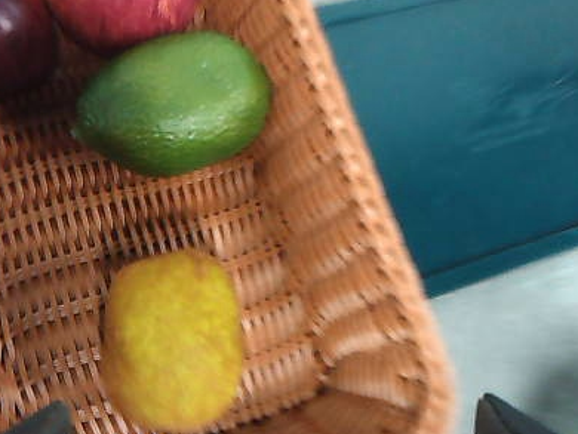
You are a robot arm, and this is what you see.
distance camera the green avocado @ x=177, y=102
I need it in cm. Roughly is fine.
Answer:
approximately 27 cm
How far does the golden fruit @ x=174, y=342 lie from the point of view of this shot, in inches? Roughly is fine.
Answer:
approximately 10 in
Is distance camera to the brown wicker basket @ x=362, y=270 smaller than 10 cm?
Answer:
no
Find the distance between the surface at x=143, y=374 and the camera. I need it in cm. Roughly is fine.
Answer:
approximately 24 cm
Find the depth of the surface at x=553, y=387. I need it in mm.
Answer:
approximately 335 mm
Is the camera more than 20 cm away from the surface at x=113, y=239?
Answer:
yes
